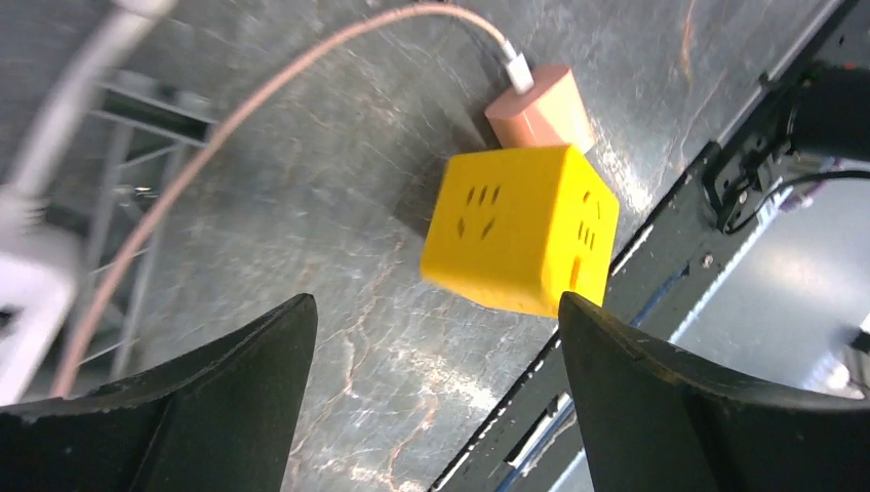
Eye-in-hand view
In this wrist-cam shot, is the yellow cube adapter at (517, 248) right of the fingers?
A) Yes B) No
A)
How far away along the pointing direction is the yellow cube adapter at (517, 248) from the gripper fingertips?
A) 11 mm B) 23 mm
B)
